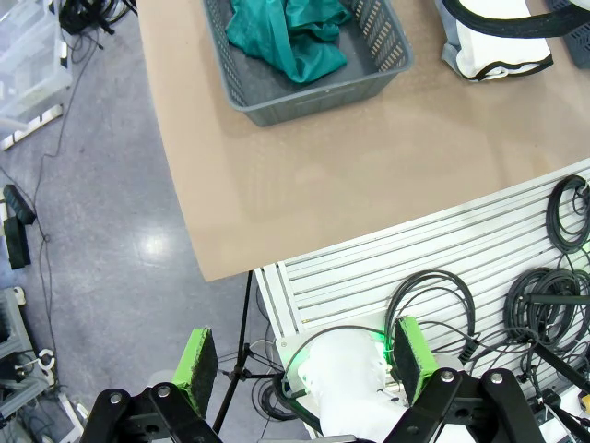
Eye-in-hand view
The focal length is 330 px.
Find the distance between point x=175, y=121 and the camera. 47.8 centimeters.
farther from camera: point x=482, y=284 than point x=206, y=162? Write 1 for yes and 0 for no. 1
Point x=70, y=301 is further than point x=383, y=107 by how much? 96.1 centimeters.
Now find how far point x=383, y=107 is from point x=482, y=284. 43.4 centimeters.
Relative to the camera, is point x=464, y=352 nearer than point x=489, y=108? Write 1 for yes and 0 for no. 0
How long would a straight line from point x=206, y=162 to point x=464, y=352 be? 57.1 centimeters.
